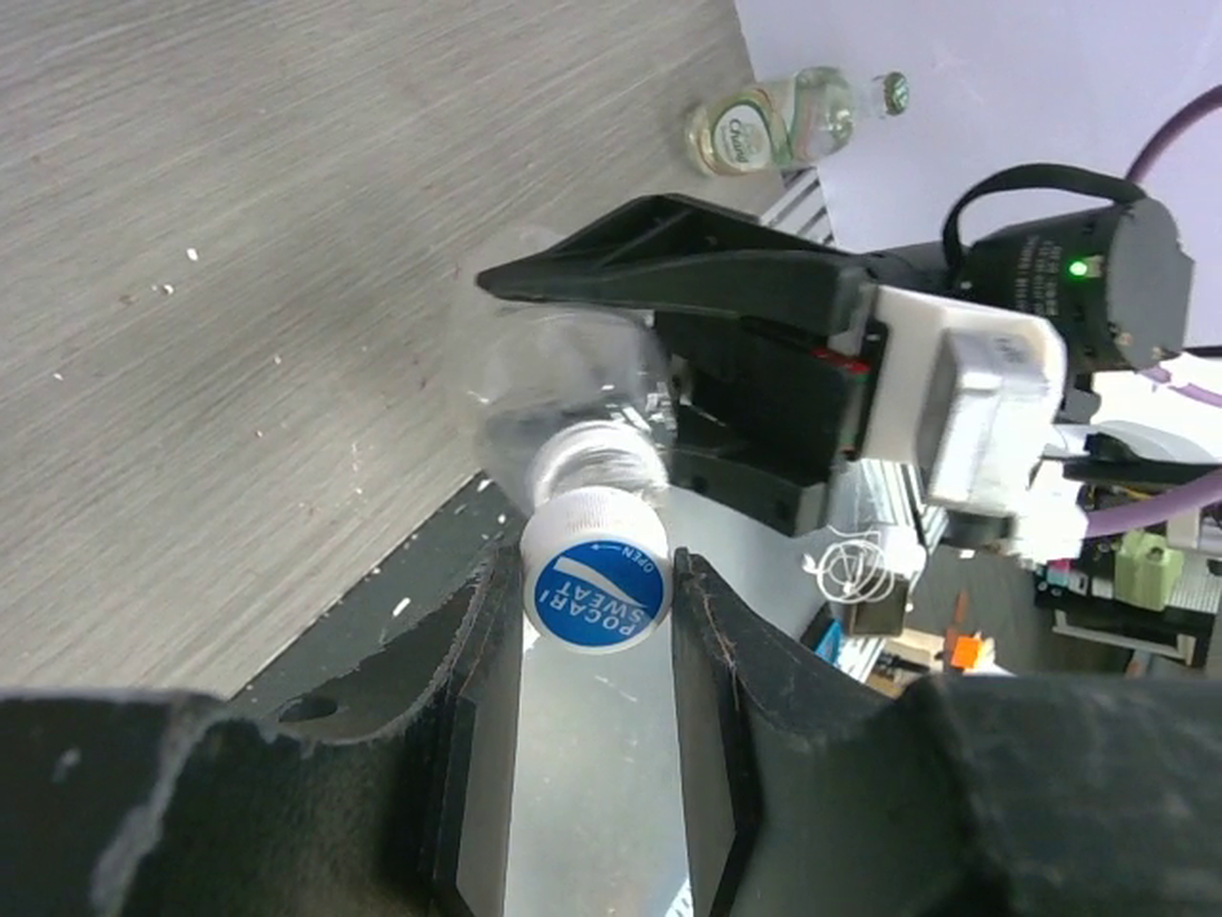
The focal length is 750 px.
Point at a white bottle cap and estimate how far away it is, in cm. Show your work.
Position in the image: (596, 553)
Edge pixels: (596, 486), (596, 652)
Span in pixels = 652 - 486 = 166 px
True span ≈ 3.2 cm
Depth = focal length · true span / span in pixels = 750 · 3.2 / 166 = 14.5 cm
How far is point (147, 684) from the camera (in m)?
0.355
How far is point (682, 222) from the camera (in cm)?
26.2
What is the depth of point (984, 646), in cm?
360.5
